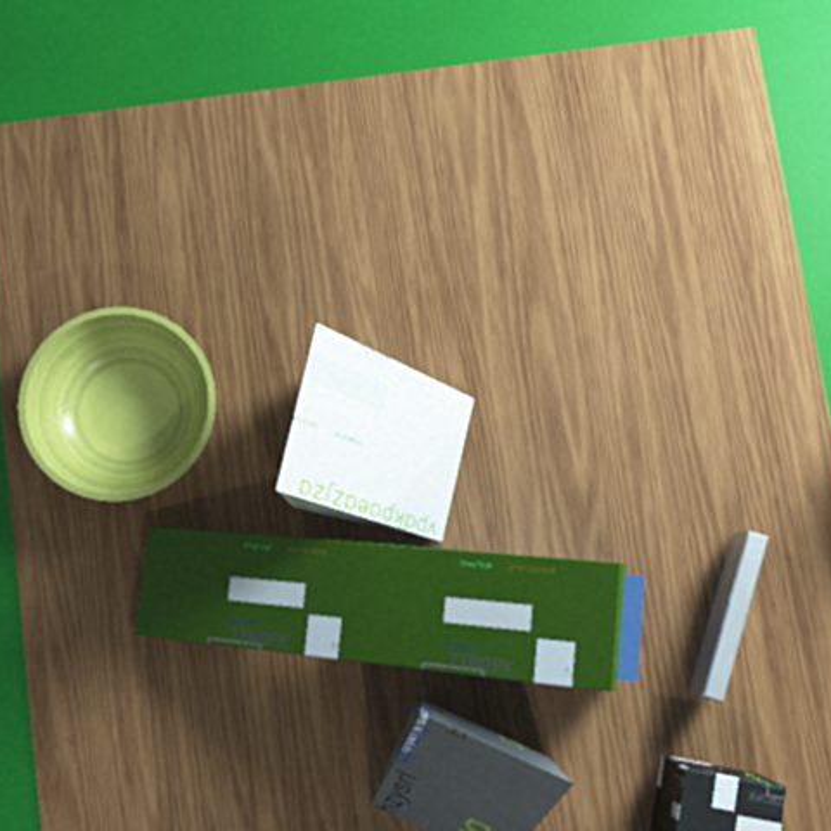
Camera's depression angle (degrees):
81
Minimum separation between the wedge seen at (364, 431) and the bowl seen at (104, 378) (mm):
40
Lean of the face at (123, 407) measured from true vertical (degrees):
90
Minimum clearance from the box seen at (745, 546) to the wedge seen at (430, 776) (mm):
68
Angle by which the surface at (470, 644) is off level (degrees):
22
